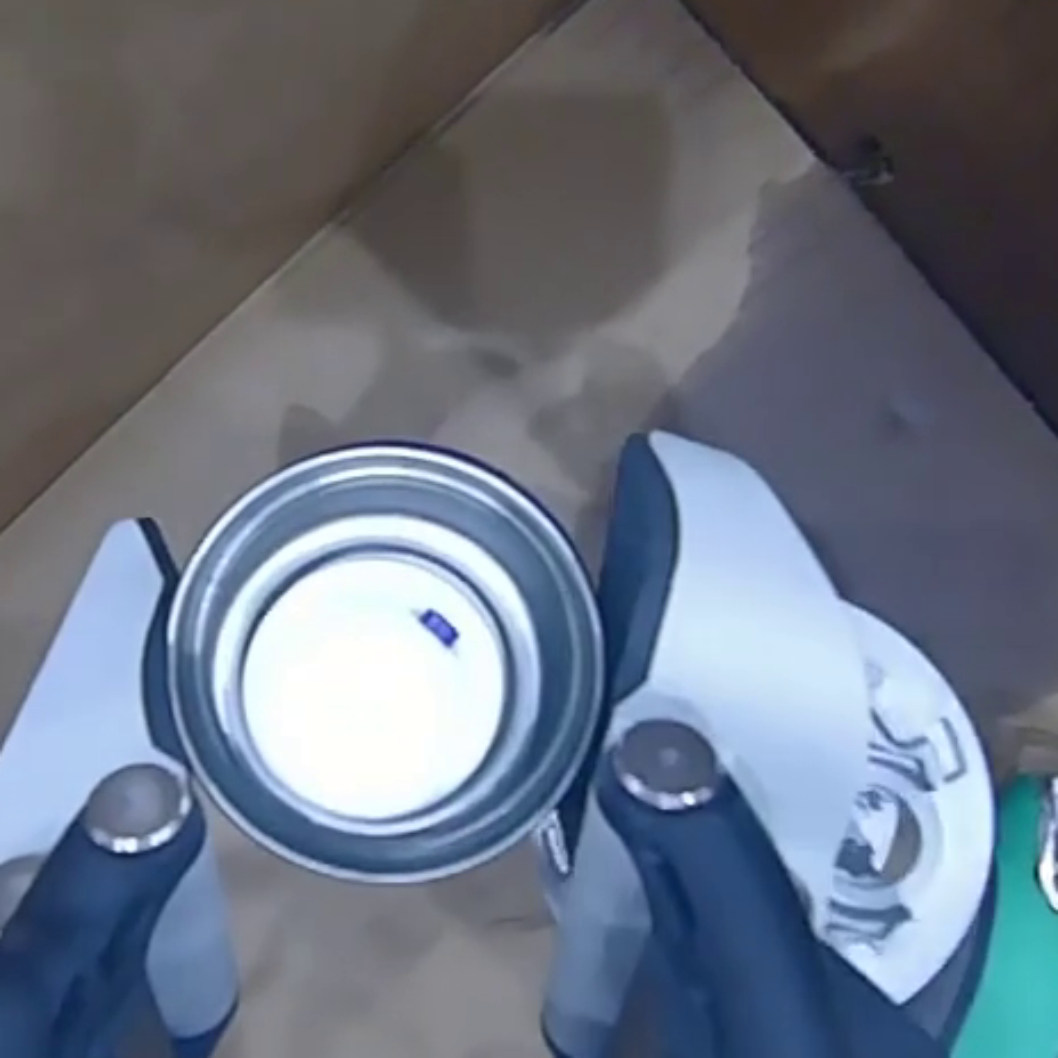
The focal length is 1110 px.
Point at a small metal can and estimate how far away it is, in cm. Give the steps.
Position in the image: (388, 669)
Endpoints: (386, 443), (386, 881)
Size in pixels = 881 − 443 = 438 px
Actual size ≈ 3.9 cm
Depth = focal length × actual size ÷ size in pixels = 1110 × 3.9 ÷ 438 = 9.9 cm
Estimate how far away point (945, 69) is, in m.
0.141
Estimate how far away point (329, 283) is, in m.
0.202
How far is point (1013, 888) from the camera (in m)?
0.177
